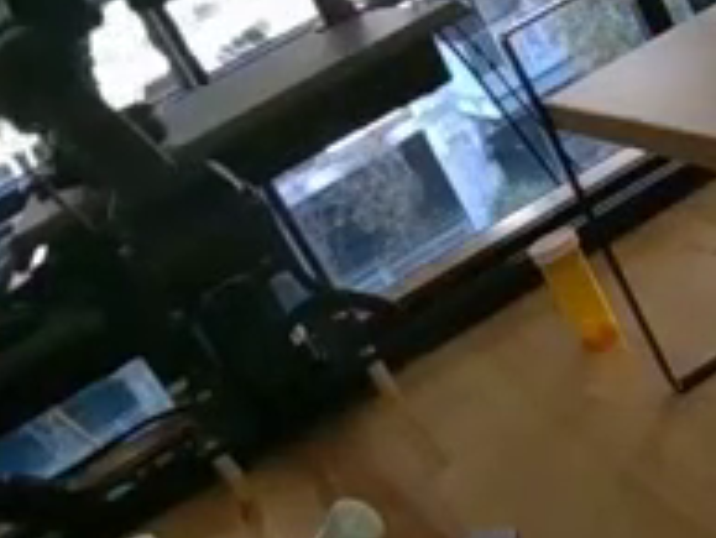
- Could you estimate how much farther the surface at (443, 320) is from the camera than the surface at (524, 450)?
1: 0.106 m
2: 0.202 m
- 2
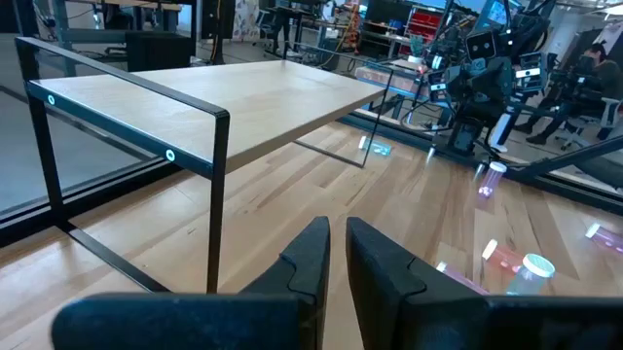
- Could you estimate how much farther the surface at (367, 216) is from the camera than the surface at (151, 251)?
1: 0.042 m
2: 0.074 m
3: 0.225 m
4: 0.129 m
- 4
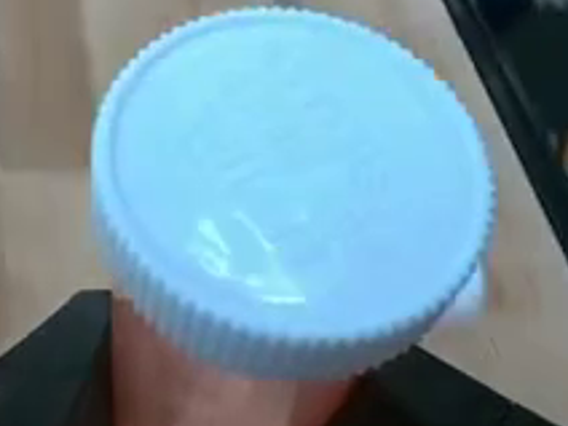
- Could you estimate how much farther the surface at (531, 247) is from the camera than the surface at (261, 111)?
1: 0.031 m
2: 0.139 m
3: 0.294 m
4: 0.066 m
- 3
